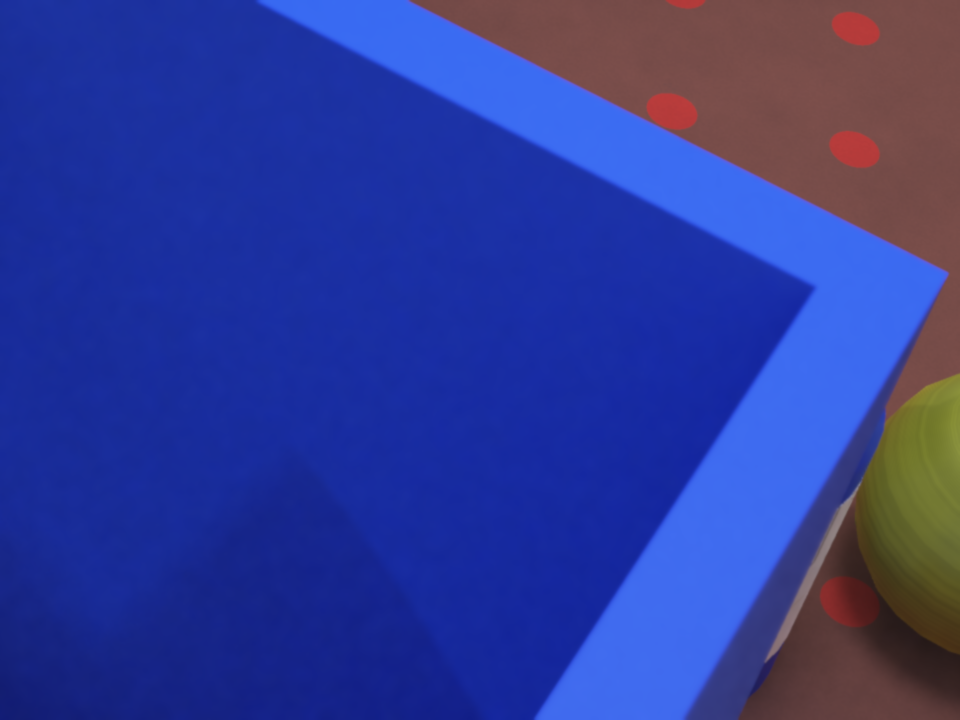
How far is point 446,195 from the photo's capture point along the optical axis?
1.057 ft

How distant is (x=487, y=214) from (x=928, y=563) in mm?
222

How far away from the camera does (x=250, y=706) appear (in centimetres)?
43.1

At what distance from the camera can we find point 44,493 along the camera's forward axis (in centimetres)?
42.0

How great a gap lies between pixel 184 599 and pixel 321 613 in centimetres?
3.1

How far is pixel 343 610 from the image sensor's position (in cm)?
39.7

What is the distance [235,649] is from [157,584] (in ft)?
0.059

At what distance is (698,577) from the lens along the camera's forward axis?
0.874ft

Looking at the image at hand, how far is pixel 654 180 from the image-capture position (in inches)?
12.10

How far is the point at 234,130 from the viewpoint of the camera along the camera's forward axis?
1.099ft

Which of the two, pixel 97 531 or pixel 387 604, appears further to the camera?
pixel 97 531

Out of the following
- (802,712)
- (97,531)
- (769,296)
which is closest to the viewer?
(769,296)

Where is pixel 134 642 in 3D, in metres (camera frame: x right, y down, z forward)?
(-0.063, 0.052, 0.437)

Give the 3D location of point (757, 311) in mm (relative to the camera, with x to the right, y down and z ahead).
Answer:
(36, -6, 308)

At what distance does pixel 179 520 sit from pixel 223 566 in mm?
11

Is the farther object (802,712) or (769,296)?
(802,712)

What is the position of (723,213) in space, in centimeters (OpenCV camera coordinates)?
(3.1, -1.9, 30.6)

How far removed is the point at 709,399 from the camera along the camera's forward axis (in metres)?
0.322

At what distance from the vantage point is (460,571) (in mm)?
374

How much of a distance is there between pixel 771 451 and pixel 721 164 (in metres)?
0.048

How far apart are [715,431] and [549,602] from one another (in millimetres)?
55

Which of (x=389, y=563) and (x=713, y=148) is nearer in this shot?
(x=389, y=563)

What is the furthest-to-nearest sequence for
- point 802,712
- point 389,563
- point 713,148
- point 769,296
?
point 713,148 → point 802,712 → point 389,563 → point 769,296
